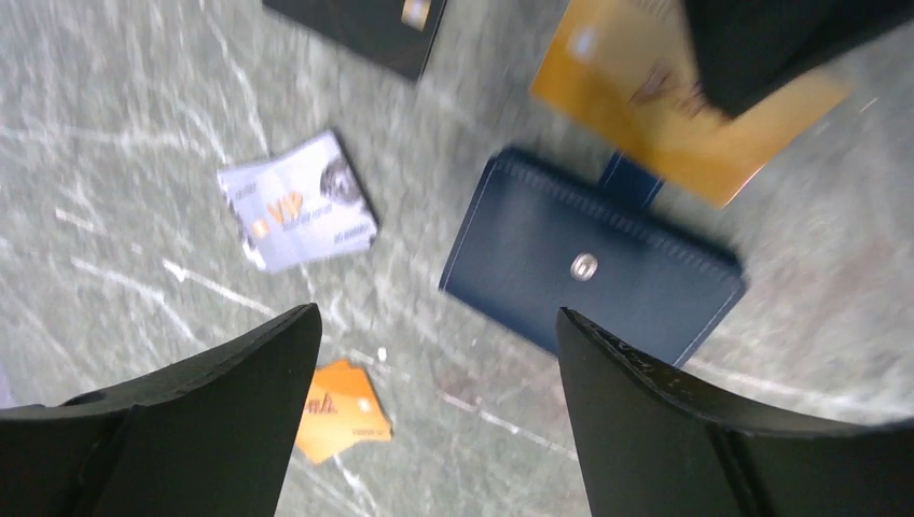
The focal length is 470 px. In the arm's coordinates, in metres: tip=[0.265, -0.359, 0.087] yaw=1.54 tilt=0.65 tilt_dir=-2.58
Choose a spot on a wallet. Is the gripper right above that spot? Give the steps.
Wallet: at (556, 248)
Spot straight below the gripper: (494, 258)
Offset right in the image: about 0.026 m
Offset up in the image: about 0.009 m
Image right, in the arm's axes = (cos(yaw), sin(yaw)) = (cos(1.54), sin(1.54)) = (0.031, 1.000)
Image up, in the arm's axes = (-sin(yaw), cos(yaw)) = (-1.000, 0.031)
Move = offset right * image right + offset up * image up = 0.026 * (0.031, 1.000) + 0.009 * (-1.000, 0.031) = (-0.008, 0.026) m
Target = tip + move = (0.265, -0.359) + (-0.008, 0.026) = (0.257, -0.333) m
Distance to move = sqrt((-0.008)^2 + 0.026^2) = 0.027 m
Lined up (within 0.02 m)? 0.027 >= 0.02, so no
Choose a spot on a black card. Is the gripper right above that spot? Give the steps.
Black card: at (385, 29)
Spot straight below the gripper: (494, 258)
Offset right in the image: about -0.055 m
Offset up in the image: about 0.091 m
Image right, in the arm's axes = (cos(yaw), sin(yaw)) = (cos(1.54), sin(1.54)) = (0.031, 1.000)
Image up, in the arm's axes = (-sin(yaw), cos(yaw)) = (-1.000, 0.031)
Move = offset right * image right + offset up * image up = -0.055 * (0.031, 1.000) + 0.091 * (-1.000, 0.031) = (-0.093, -0.052) m
Target = tip + move = (0.265, -0.359) + (-0.093, -0.052) = (0.172, -0.411) m
Distance to move = sqrt((-0.093)^2 + (-0.052)^2) = 0.107 m
Lined up (within 0.02 m)? 0.107 >= 0.02, so no
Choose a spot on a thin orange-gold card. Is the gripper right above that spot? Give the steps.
Thin orange-gold card: at (617, 78)
Spot straight below the gripper: (494, 258)
Offset right in the image: about 0.041 m
Offset up in the image: about 0.073 m
Image right, in the arm's axes = (cos(yaw), sin(yaw)) = (cos(1.54), sin(1.54)) = (0.031, 1.000)
Image up, in the arm's axes = (-sin(yaw), cos(yaw)) = (-1.000, 0.031)
Move = offset right * image right + offset up * image up = 0.041 * (0.031, 1.000) + 0.073 * (-1.000, 0.031) = (-0.072, 0.043) m
Target = tip + move = (0.265, -0.359) + (-0.072, 0.043) = (0.193, -0.316) m
Distance to move = sqrt((-0.072)^2 + 0.043^2) = 0.084 m
Lined up (within 0.02 m)? 0.084 >= 0.02, so no
